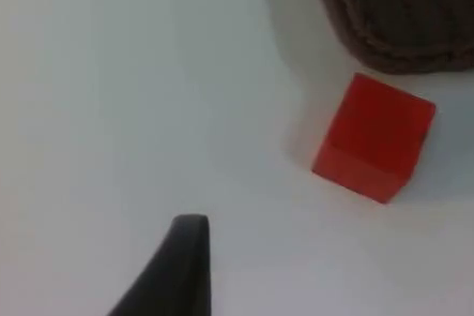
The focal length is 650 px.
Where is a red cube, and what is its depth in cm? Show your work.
Position in the image: (373, 138)
Edges: (353, 190), (397, 90)
Size in pixels = sqrt((397 - 353)**2 + (190 - 90)**2) = 109 px
Real size ~ 6.4 cm
Depth = focal length * real size / size in pixels = 650 * 6.4 / 109 = 38.2 cm
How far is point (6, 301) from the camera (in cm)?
35.0
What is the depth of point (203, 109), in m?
0.407
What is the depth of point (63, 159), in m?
0.388
